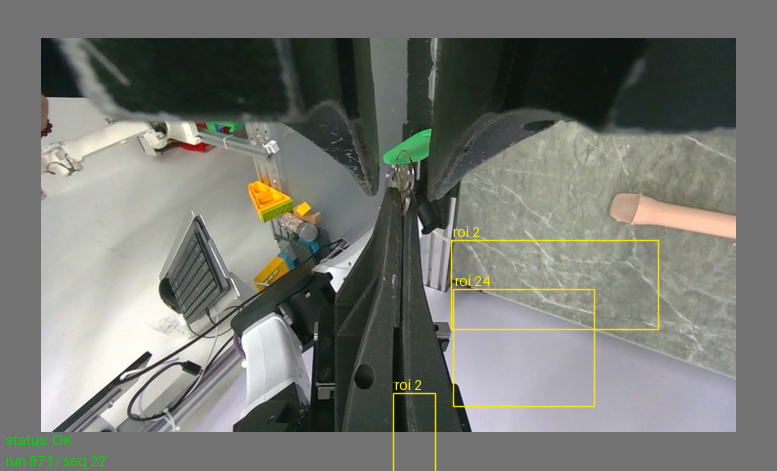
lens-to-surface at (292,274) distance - 49.8 centimeters
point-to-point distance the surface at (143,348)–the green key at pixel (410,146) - 110.2 centimeters
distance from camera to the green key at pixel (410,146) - 15.8 centimeters
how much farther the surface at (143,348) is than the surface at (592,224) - 33.3 centimeters
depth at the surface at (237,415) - 68.6 centimeters
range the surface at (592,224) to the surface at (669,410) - 36.9 centimeters
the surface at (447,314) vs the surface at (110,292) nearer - The surface at (447,314)
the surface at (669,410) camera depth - 63.6 centimeters
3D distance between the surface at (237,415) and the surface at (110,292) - 78.4 centimeters
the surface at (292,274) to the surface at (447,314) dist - 45.0 centimeters
